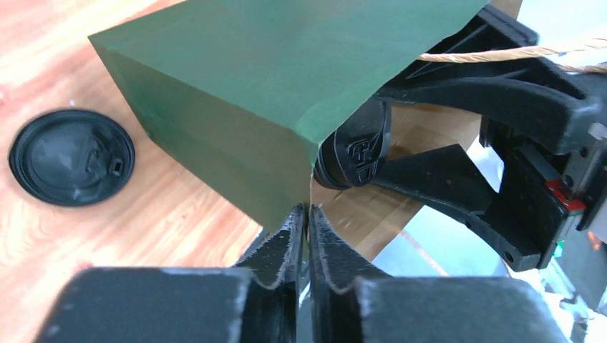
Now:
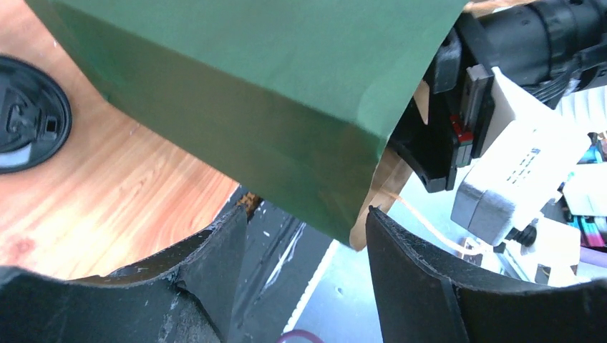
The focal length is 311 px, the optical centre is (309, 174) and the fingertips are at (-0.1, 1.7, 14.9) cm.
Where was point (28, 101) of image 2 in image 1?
[103, 147]
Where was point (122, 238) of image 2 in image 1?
[164, 265]
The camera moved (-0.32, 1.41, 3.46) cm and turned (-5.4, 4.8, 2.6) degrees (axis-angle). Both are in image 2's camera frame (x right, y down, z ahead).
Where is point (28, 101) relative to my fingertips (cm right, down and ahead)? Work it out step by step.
In image 1: (103, 147)
Lens distortion: small
Without the rotation = (103, 147) rotated by (5.4, -4.8, -2.6) degrees = (59, 125)
Disparity in x = 59 - 28 = 31 px
Pixels from centre = 59 - 309 = -250 px
Depth = (focal length * move right - pixels from centre * move ahead) / disparity = (311 * (-0.32) - (-250) * 3.46) / 31 = (-99.52 - (-865)) / 31 = 765.48 / 31 = 24.7 cm
Right of the camera: about -22.6 cm
Down from the camera: about -5.9 cm
Offset = (right, down, depth) - fingertips = (-22.6, -5.9, 24.7) - (-0.1, 1.7, 14.9) = (-22.5, -7.6, 9.8) cm
Is that point where the fingertips would close? no
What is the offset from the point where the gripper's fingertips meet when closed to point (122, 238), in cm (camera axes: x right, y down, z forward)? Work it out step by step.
In image 1: (164, 265)
Lens distortion: small
Without the rotation = (164, 265) rotated by (5.4, -4.8, -2.6) degrees = (139, 244)
Disparity in x = 139 - 122 = 17 px
Pixels from centre = 139 - 309 = -170 px
Depth = (focal length * move right - pixels from centre * move ahead) / disparity = (311 * (-0.32) - (-170) * 3.46) / 17 = (-99.52 - (-588.2)) / 17 = 488.68 / 17 = 28.7 cm
Right of the camera: about -17.4 cm
Down from the camera: about 6.0 cm
Offset = (right, down, depth) - fingertips = (-17.4, 6.0, 28.7) - (-0.1, 1.7, 14.9) = (-17.3, 4.3, 13.8) cm
Is that point where the fingertips would close? no
